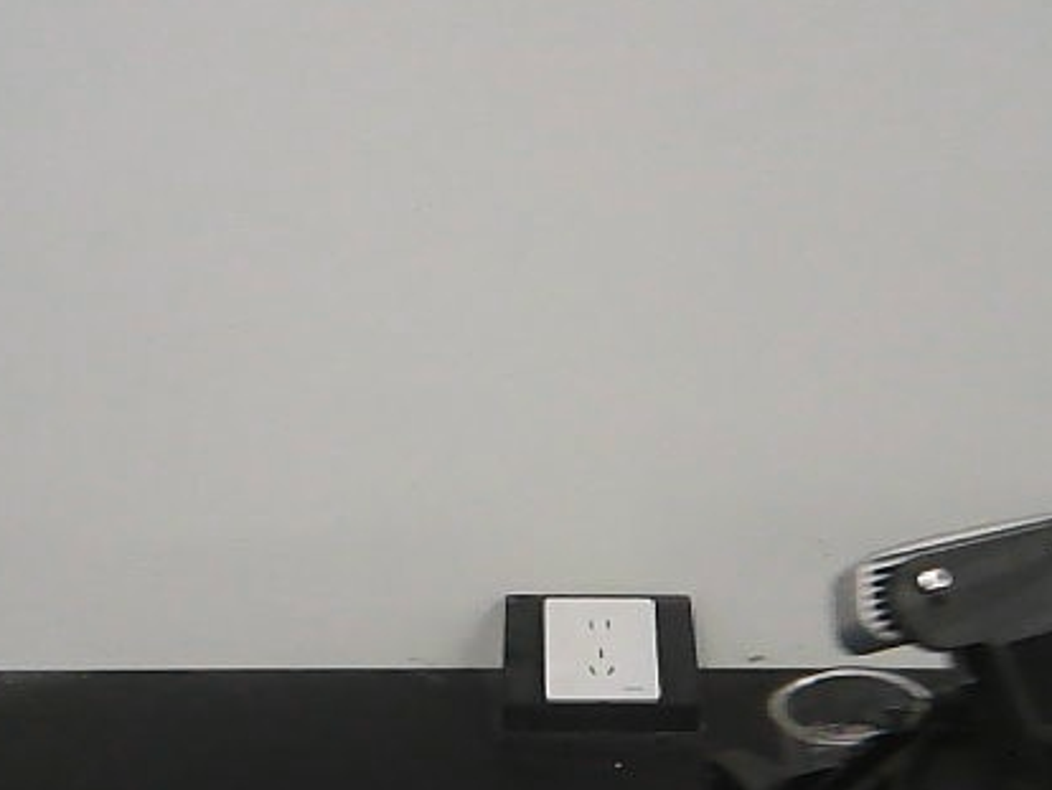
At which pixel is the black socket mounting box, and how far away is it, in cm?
(527, 704), 92.2 cm
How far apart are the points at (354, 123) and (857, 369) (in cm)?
39.3
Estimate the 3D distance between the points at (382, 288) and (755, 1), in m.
0.31
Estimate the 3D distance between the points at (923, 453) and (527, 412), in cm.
29.9
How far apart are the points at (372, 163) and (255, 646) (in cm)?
38.7
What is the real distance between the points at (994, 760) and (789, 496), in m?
0.65
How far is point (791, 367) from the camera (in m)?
0.90
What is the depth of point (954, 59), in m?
0.83
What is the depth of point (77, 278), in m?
0.88
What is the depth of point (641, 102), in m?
0.83
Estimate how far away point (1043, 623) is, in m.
0.32
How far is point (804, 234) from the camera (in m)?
0.87
